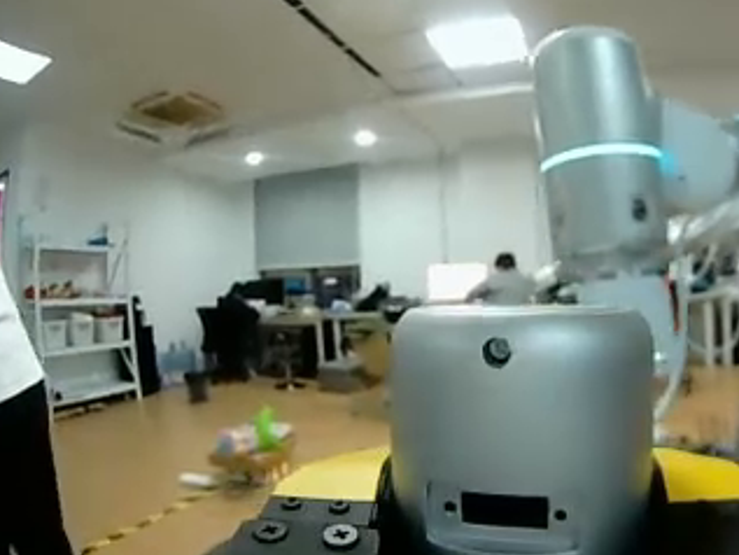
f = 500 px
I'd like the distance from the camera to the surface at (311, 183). 582.1 cm
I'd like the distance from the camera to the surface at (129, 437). 332.5 cm
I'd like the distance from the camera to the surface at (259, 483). 255.1 cm
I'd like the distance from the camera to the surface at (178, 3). 240.5 cm
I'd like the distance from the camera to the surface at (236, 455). 246.0 cm
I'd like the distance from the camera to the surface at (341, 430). 353.3 cm
